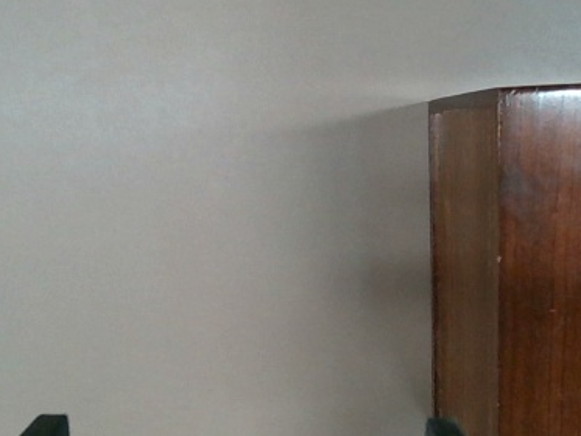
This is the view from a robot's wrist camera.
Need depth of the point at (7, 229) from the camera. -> The depth is 0.628 m.
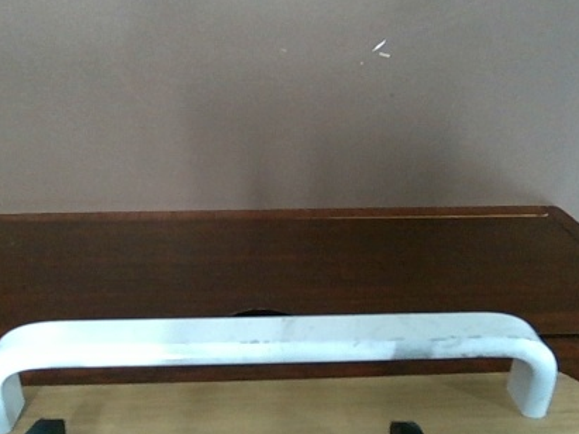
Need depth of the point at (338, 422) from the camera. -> The depth is 0.159 m.
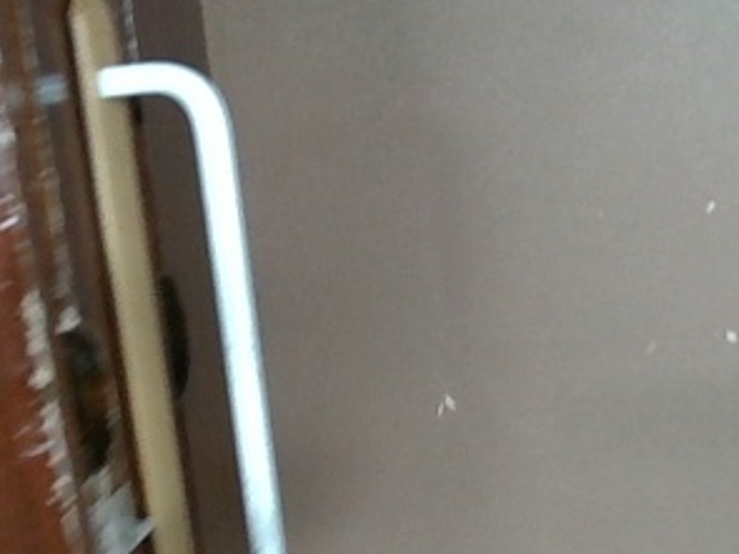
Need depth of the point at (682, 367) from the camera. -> The depth is 0.413 m.
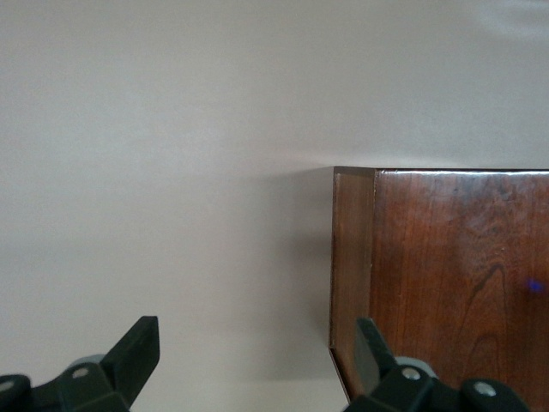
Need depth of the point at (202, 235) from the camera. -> The depth is 0.592 m.
